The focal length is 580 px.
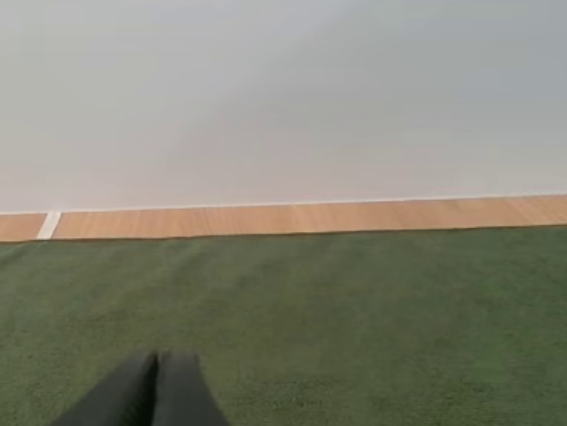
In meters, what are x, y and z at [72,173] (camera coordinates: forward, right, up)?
(0.467, -0.176, 0.033)

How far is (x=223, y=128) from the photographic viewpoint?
1.516 ft

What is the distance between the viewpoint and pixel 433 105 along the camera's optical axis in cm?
47.0

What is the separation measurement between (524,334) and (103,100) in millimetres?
334

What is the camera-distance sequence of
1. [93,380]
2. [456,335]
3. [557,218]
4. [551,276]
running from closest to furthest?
[93,380] → [456,335] → [551,276] → [557,218]

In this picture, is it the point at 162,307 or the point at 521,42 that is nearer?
the point at 162,307

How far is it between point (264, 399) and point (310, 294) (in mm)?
98

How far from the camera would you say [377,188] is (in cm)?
50.2

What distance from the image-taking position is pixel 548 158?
50.4 centimetres

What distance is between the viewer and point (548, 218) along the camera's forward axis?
0.48 m

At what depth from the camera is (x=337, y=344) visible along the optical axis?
33.9 cm

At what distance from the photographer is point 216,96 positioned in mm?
448

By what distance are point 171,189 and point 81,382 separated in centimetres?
21.3

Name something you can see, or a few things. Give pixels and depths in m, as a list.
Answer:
- towel (362,355): 0.332 m

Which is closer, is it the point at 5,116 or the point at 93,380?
the point at 93,380

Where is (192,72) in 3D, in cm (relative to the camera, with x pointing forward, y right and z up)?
(43.7, -6.9, 10.7)

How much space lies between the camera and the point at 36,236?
44.6 cm

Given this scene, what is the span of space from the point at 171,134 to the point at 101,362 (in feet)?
0.68
